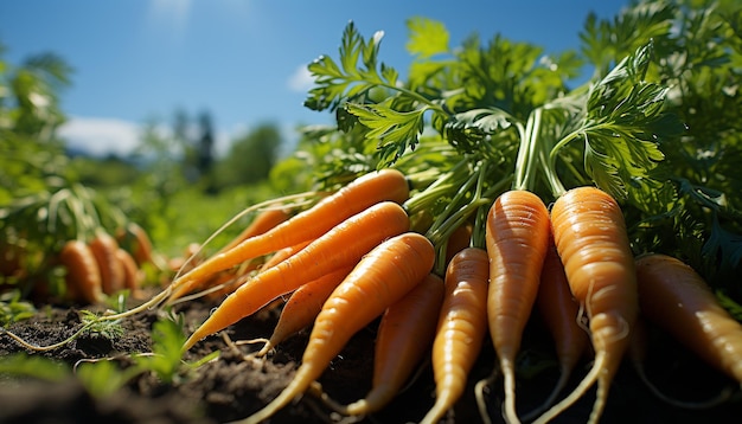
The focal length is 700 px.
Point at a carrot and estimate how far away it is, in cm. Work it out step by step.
Location: (309, 220)
Edges: (172, 284), (404, 178)
Size in pixels = √((404 − 172)² + (284 − 178)²) = 255 px
Real size ≈ 16.0 cm
Distance from the camera = focal length × real size / size in pixels = 700 × 16.0 / 255 = 43.9 cm
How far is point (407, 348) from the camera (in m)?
0.357
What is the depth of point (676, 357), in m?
0.357
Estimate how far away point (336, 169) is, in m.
0.472
